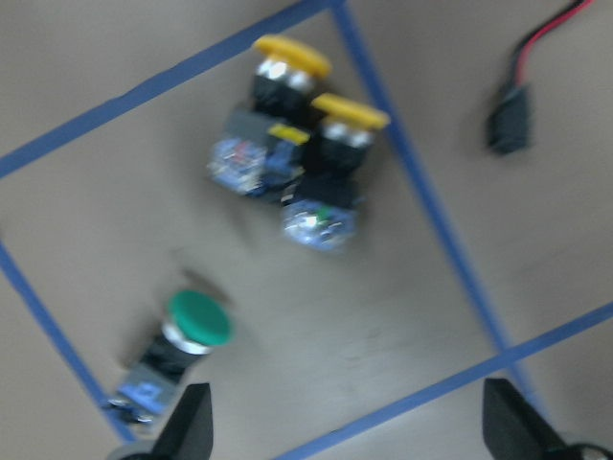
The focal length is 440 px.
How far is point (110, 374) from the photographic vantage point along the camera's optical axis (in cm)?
27.9

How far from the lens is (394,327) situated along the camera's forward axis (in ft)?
0.912

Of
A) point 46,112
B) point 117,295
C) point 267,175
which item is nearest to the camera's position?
point 267,175

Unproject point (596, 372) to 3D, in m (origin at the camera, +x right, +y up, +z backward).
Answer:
(0.187, -0.092, -0.288)

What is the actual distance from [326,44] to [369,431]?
0.241 m

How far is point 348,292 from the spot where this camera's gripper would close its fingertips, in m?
0.115

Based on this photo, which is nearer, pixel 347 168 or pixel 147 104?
pixel 347 168

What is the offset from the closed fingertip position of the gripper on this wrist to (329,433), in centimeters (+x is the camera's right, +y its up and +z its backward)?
(0.1, -7.5, -13.1)

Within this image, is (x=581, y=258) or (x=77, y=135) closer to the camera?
(x=77, y=135)

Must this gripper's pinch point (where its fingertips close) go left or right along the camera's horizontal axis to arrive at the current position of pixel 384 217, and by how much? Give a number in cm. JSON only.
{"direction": "right", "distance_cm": 3.2}

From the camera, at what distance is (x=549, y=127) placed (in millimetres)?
256

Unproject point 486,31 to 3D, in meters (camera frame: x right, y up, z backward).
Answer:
(0.098, 0.111, -0.245)

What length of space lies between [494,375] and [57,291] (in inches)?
10.94

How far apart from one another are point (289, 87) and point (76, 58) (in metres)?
0.123

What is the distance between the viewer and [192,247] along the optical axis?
26.5cm

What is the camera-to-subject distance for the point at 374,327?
0.278 meters

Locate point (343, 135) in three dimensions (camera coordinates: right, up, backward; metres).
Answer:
(0.017, 0.048, -0.222)

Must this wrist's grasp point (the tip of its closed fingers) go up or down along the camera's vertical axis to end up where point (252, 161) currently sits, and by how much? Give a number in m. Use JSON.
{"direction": "up", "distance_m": 0.092}

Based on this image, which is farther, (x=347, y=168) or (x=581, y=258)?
(x=581, y=258)

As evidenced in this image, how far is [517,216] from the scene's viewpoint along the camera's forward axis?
0.873 feet

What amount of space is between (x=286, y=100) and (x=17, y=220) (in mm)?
174

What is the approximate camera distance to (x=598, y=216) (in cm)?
26.7

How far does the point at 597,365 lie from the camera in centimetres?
28.7

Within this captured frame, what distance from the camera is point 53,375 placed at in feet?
0.915

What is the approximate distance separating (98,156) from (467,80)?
21.3 centimetres

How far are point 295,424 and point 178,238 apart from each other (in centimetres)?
14.2

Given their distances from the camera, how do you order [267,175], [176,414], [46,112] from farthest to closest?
[46,112]
[267,175]
[176,414]
